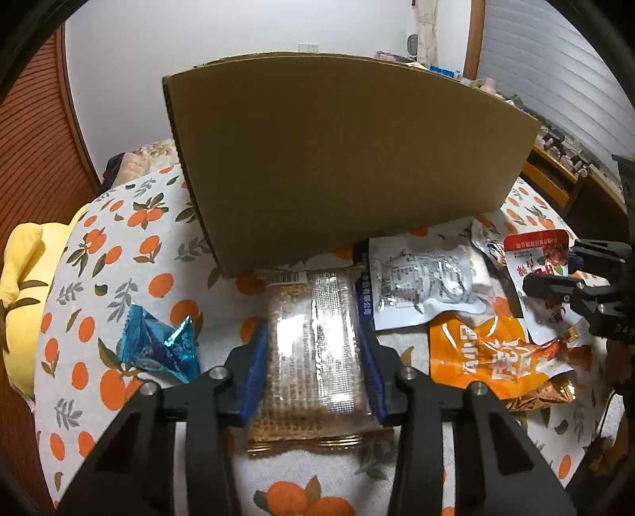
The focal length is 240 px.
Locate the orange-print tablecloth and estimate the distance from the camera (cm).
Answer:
[131, 254], 16.2 cm

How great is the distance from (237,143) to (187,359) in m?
0.103

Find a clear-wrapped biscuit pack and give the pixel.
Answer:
(314, 318)

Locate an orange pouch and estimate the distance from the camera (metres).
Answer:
[492,357], 0.110 metres

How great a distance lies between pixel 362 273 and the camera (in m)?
0.153

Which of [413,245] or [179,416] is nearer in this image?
[179,416]

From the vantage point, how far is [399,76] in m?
0.081

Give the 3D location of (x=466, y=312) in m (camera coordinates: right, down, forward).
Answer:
(0.092, 0.030, 0.127)

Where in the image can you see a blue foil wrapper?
(159, 349)

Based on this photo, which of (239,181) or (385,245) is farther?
(385,245)

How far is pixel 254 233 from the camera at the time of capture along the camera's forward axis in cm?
13.1

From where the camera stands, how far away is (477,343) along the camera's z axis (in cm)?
11.8

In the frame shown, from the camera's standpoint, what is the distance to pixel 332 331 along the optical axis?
0.352 feet

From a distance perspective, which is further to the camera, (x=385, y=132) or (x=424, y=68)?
(x=424, y=68)

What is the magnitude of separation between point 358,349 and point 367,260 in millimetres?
69

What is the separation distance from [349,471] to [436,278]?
4.63 inches

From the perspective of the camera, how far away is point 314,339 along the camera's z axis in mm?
105

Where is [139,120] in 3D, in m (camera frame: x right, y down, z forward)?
(-1.351, -1.099, 1.261)

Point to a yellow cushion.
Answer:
(24,278)

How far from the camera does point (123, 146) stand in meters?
1.324

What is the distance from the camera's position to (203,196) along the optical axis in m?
0.101

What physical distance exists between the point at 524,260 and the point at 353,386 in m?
0.164

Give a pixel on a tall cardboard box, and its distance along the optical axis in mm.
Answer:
[349, 159], 113 mm
